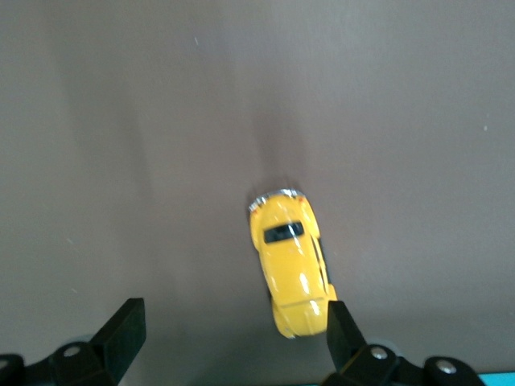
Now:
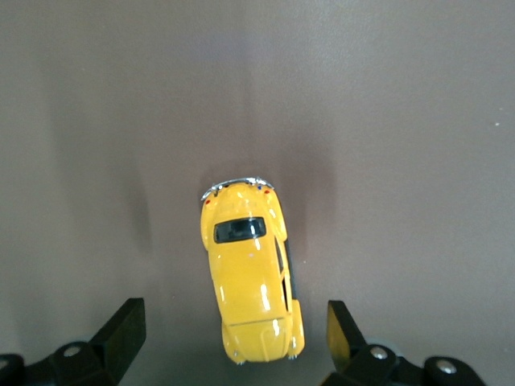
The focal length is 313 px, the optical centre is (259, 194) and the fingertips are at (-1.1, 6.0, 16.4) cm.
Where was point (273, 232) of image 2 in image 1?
[309, 231]
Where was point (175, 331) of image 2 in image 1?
[235, 316]
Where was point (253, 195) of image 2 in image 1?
[290, 204]
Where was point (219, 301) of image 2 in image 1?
[271, 289]
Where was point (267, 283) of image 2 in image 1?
[306, 272]
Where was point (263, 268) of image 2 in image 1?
[303, 260]
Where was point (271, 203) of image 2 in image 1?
[305, 208]
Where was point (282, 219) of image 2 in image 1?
[314, 220]
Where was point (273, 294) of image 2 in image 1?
[311, 281]
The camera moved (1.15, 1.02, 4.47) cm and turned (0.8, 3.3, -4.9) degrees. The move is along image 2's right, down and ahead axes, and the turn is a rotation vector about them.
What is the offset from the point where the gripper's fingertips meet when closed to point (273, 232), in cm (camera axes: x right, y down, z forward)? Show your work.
Same point in image 1: (309, 231)
Lens distortion: small
Without the rotation = (309, 231) rotated by (-0.8, -3.3, 4.9) degrees = (287, 239)
Parallax in x = 287 - 273 = 14 px
Pixels from centre = 287 - 259 = 28 px
Depth = (focal length * move right - pixels from centre * move ahead) / parallax = (313 * 1.15 - 28 * 4.47) / 14 = (359.95 - 125.16) / 14 = 234.79 / 14 = 16.8 cm
Right of the camera = (x - centre x) * depth / focal length = (273 - 259) * 16.8 / 313 = 0.8 cm
Down from the camera = (y - centre y) * depth / focal length = (232 - 194) * 16.8 / 313 = 2.0 cm
From the fingertips = (right, down, depth) - fingertips = (0.8, 2.0, 16.8) - (-1.1, 6.0, 16.4) = (1.9, -4.0, 0.4) cm
If I closed now, would that point be between the fingertips? no
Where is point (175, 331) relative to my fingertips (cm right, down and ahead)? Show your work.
Same point in image 1: (235, 316)
Lens distortion: small
Without the rotation = (235, 316) rotated by (-0.8, -3.3, 4.9) degrees = (206, 319)
Parallax in x = 206 - 175 = 31 px
Pixels from centre = 206 - 259 = -53 px
Depth = (focal length * move right - pixels from centre * move ahead) / parallax = (313 * 1.15 - (-53) * 4.47) / 31 = (359.95 - (-236.91)) / 31 = 596.86 / 31 = 19.3 cm
Right of the camera ~ -5.3 cm
Down from the camera ~ 8.6 cm
From the fingertips = (right, down, depth) - fingertips = (-5.3, 8.6, 19.3) - (-1.1, 6.0, 16.4) = (-4.2, 2.6, 2.9) cm
If I closed now, would that point be between the fingertips? no
